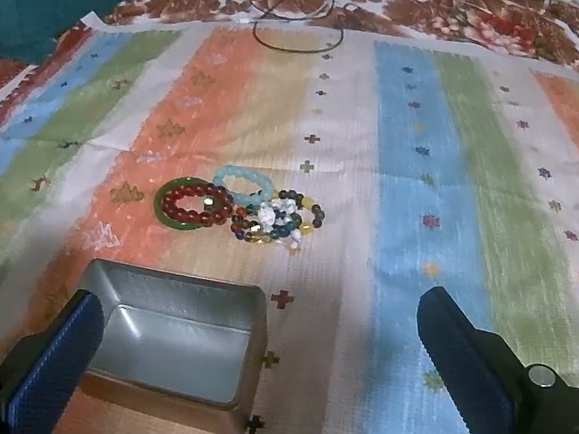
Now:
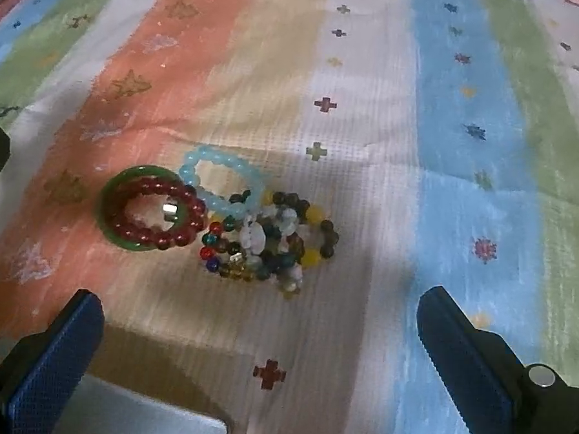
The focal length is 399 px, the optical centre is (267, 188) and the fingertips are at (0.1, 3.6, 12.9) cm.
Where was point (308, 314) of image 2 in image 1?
[306, 263]
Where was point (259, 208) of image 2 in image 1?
[269, 200]
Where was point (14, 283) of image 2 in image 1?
[90, 250]
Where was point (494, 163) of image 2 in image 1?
[436, 170]
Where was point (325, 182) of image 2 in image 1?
[313, 185]
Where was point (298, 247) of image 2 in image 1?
[297, 220]
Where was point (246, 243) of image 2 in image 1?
[262, 218]
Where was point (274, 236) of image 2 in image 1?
[280, 215]
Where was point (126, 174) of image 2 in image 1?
[174, 183]
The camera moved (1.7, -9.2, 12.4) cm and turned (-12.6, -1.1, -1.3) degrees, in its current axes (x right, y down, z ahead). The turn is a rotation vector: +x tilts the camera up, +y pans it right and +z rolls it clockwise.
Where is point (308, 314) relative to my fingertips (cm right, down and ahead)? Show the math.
Same point in image 1: (306, 263)
Lens distortion: small
With the camera's turn undone = (306, 263) rotated by (12.6, 1.1, 1.3) degrees = (312, 175)
Shift in y = 175 - 314 = -139 px
Pixels from centre = 175 - 188 = -13 px
Depth = (focal length × move down - pixels from centre × move ahead) / shift = (399 × (-9.2) - (-13) × 12.4) / (-139) = (-3670.8 - (-161.2)) / (-139) = -3509.6 / (-139) = 25.2 cm
Right of the camera ≈ 2.7 cm
Down from the camera ≈ 8.4 cm
Offset = (right, down, depth) - fingertips = (2.7, 8.4, 25.2) - (0.1, 3.6, 12.9) = (2.6, 4.8, 12.3) cm
Is that point where the fingertips would close? no
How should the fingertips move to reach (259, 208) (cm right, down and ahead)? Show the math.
Same point in image 1: (269, 200)
Lens distortion: small
With the camera's turn undone = (269, 200) rotated by (12.6, 1.1, 1.3) degrees = (278, 111)
Shift in y = 111 - 208 = -97 px
Pixels from centre = 111 - 188 = -77 px
Depth = (focal length × move down - pixels from centre × move ahead) / shift = (399 × (-9.2) - (-77) × 12.4) / (-97) = (-3670.8 - (-954.8)) / (-97) = -2716 / (-97) = 28.0 cm
Right of the camera = (x - centre x) × depth / focal length = (259 - 267) × 28.0 / 399 = -0.6 cm
Down from the camera = (y - centre y) × depth / focal length = (208 - 188) × 28.0 / 399 = 1.4 cm
Offset = (right, down, depth) - fingertips = (-0.6, 1.4, 28.0) - (0.1, 3.6, 12.9) = (-0.7, -2.2, 15.1) cm
Is that point where the fingertips would close? no
